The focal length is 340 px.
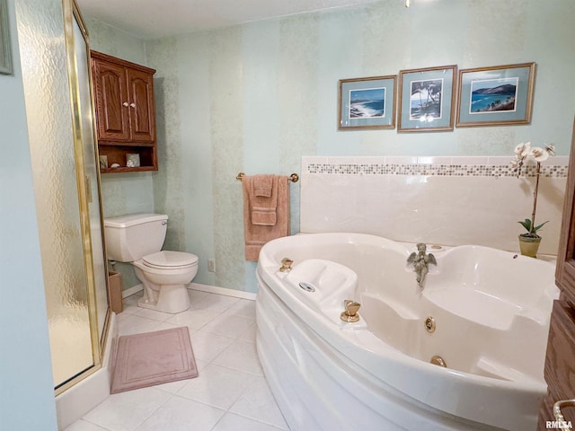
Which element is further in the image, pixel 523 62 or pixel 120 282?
pixel 120 282

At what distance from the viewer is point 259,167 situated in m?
2.81

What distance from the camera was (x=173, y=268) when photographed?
260cm

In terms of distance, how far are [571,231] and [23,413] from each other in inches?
58.7

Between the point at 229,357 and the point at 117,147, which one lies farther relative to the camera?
the point at 117,147

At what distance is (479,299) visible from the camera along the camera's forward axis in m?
1.89

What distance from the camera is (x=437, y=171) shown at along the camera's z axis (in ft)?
7.50

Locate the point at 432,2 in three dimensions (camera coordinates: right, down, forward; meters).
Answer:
(0.93, -1.37, 2.17)

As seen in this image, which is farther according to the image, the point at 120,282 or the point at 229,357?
the point at 120,282

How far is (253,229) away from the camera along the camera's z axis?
9.07 feet

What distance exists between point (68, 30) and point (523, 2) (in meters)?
2.46

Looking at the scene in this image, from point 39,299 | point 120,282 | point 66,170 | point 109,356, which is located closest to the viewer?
point 39,299

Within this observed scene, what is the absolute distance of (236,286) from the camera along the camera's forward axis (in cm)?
306

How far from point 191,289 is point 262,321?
155 centimetres

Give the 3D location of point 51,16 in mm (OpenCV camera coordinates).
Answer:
(-993, -838, 1428)

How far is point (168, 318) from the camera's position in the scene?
2.67 meters

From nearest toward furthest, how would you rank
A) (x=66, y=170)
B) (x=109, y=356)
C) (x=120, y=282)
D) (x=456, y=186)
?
(x=66, y=170) → (x=109, y=356) → (x=456, y=186) → (x=120, y=282)

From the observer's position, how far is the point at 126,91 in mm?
2686

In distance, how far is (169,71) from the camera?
3021 millimetres

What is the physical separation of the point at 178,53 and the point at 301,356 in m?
2.73

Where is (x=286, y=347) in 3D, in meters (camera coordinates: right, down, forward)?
(-0.01, 0.61, 1.57)

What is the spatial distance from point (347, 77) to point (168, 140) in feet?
5.56

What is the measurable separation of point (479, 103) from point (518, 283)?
1115 millimetres
